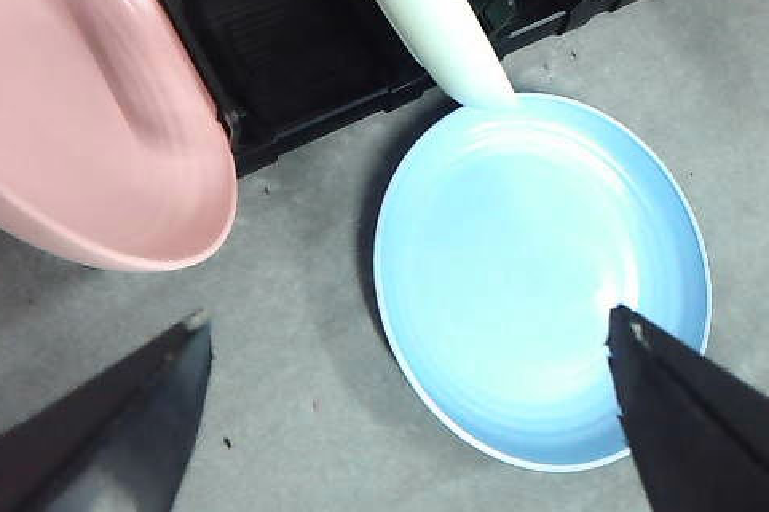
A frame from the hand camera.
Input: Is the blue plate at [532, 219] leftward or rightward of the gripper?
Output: right
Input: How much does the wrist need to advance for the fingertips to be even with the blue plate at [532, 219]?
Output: approx. 280 mm
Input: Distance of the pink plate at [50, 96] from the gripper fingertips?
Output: approx. 236 mm
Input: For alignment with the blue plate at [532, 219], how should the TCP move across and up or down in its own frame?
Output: right 70 mm, then down 112 mm
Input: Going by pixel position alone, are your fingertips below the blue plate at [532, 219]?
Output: yes
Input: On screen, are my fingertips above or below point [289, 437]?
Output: above
